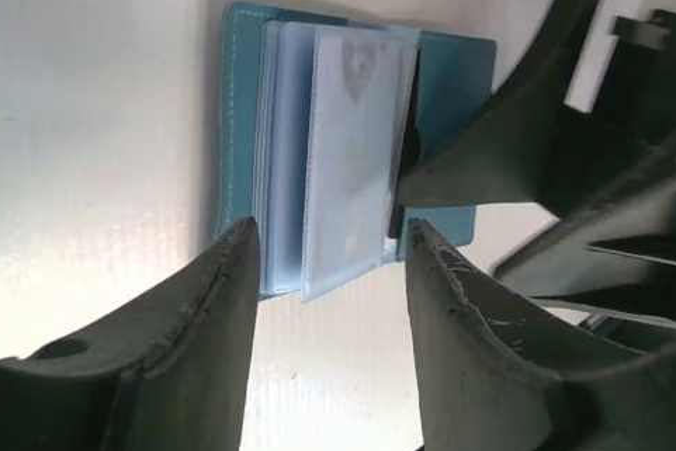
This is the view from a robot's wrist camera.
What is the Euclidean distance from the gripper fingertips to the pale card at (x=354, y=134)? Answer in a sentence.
The pale card at (x=354, y=134) is 0.079 m away.
